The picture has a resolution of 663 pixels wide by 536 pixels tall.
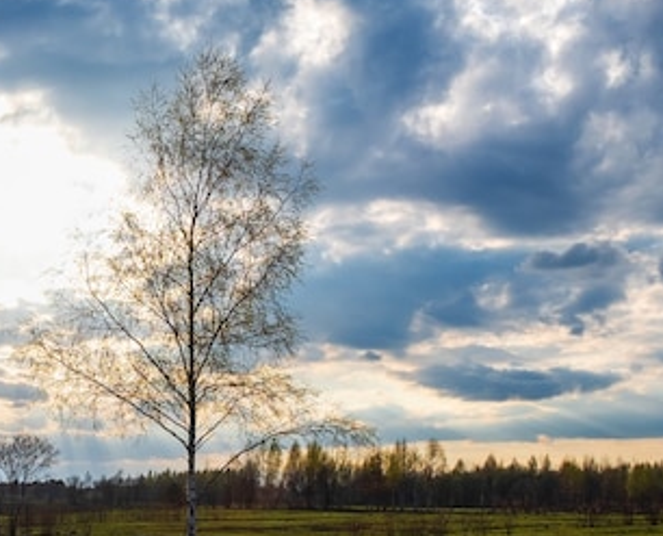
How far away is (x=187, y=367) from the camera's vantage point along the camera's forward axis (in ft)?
68.5

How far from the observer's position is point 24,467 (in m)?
64.2

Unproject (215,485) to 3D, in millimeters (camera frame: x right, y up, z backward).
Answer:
(-2619, -4916, -22273)

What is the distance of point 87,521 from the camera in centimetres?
6599

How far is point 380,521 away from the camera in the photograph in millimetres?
77328

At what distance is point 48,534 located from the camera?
2143 inches

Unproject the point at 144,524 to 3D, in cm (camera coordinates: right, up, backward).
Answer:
(-1395, -1911, -7271)

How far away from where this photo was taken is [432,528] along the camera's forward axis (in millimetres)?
61823

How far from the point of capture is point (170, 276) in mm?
21133

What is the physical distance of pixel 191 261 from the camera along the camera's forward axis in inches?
834

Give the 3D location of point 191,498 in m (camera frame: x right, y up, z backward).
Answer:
(-2.92, -4.82, -20.55)

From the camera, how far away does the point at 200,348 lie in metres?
20.9
